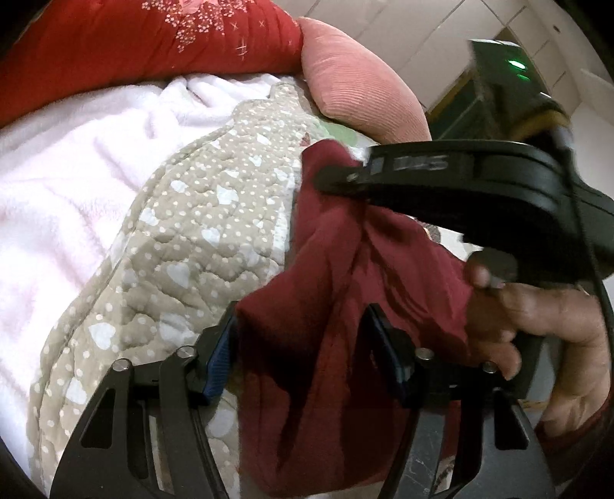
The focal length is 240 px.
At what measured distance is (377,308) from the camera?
10.8 centimetres

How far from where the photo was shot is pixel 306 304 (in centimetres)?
11.0

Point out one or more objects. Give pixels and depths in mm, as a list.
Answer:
- dark red small garment (326, 307): 116 mm

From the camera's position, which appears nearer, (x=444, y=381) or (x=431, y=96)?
(x=444, y=381)

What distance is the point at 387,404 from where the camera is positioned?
3.92 inches

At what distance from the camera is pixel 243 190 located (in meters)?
0.165

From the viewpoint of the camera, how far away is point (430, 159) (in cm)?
6.8

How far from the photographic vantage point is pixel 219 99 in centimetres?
23.0

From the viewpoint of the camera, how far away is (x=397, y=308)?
0.150 metres

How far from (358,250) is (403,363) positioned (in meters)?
0.089

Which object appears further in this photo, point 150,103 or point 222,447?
point 150,103

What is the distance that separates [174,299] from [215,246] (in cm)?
4.0

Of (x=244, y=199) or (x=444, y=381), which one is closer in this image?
(x=444, y=381)

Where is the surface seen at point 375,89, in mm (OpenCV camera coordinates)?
(124, -280, 326)

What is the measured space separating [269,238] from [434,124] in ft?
10.660

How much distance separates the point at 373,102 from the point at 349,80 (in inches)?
2.18

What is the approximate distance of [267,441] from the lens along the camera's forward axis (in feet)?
0.245

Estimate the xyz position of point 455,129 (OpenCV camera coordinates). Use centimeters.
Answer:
(201.1, -161.5, 235.4)
